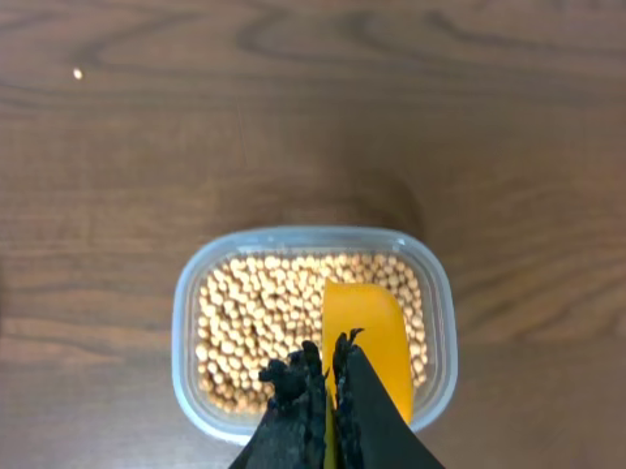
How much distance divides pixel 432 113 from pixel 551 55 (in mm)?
128

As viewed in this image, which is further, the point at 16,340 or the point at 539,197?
the point at 539,197

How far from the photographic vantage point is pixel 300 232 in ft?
0.825

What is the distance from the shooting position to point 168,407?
11.56 inches

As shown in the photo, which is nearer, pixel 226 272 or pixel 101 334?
pixel 226 272

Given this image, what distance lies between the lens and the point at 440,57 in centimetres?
36.5

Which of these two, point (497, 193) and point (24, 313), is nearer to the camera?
point (24, 313)

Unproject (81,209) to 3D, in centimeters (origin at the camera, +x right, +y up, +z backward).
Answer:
(-17.6, 1.9, -32.1)

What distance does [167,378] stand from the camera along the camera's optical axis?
0.976 feet

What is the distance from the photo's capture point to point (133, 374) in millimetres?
297

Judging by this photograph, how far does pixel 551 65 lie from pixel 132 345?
0.415 metres

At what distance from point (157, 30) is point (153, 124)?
0.087m

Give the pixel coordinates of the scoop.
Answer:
(364, 323)

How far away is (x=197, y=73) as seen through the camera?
1.147ft

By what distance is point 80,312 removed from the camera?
0.304m

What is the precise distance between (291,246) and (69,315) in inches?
6.93

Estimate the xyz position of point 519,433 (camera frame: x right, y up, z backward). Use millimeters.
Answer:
(148, -143, -301)

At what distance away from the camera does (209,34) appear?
0.358 m
